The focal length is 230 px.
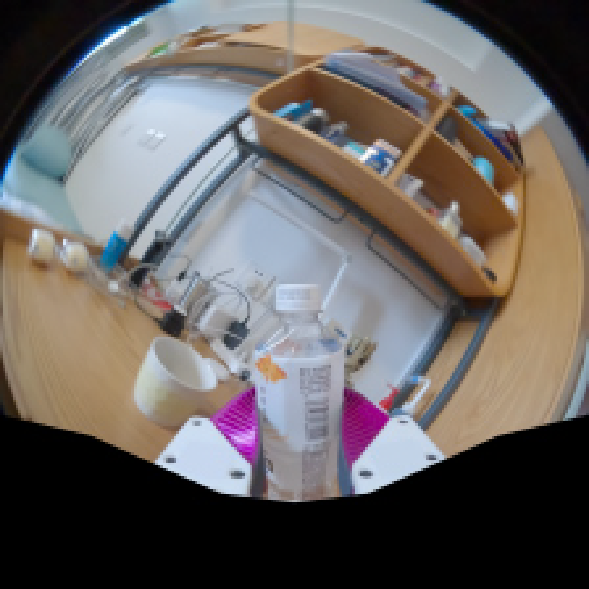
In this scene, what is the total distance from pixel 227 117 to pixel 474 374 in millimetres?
1196

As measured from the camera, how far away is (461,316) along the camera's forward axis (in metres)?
0.568

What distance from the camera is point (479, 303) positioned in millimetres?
488

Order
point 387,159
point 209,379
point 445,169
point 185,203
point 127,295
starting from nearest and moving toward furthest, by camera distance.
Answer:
point 209,379 → point 127,295 → point 387,159 → point 445,169 → point 185,203

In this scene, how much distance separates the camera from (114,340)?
25.9cm

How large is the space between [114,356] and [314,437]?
0.292m

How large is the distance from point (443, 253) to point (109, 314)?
2.283 feet

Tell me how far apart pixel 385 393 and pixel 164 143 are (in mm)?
1257

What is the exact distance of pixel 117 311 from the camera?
1.068 feet

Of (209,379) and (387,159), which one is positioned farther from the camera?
(387,159)

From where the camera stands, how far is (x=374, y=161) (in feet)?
1.443

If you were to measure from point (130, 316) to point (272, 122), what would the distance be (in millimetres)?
512

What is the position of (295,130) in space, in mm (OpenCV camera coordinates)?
(0, -352, 404)

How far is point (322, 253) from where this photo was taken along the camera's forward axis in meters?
0.656

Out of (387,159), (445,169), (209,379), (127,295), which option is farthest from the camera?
(445,169)

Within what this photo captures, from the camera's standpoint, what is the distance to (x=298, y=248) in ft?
2.151

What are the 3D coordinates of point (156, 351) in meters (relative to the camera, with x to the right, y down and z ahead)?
(-0.162, 0.067, 0.225)

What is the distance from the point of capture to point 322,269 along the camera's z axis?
652mm

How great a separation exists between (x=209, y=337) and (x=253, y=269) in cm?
23.1

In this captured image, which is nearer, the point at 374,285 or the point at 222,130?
the point at 222,130

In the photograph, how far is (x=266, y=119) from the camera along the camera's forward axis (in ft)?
1.363

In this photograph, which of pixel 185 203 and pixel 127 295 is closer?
pixel 127 295

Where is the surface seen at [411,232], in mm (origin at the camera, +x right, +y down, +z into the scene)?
(272, -143, 481)
